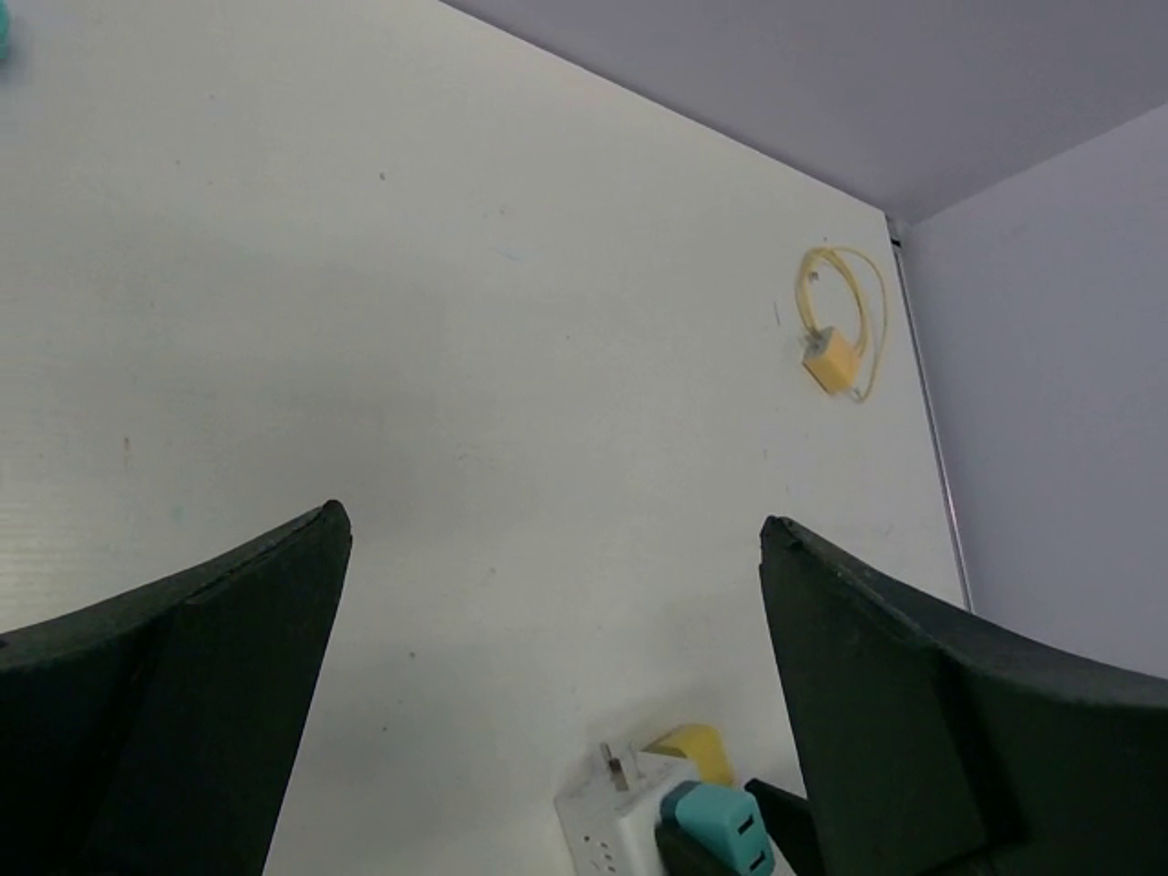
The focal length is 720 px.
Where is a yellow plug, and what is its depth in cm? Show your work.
Pixel: (833, 364)
Opposite edges: (812, 336), (853, 385)
Size in pixels = sqrt((853 - 812)^2 + (385 - 336)^2) = 64 px
Real size: about 5.7 cm
Distance = focal length * real size / size in pixels = 720 * 5.7 / 64 = 64.1 cm
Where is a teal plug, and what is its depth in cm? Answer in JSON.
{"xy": [719, 816], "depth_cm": 33.6}
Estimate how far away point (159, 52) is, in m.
0.352
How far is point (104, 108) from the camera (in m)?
0.331
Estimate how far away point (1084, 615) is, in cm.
71.1
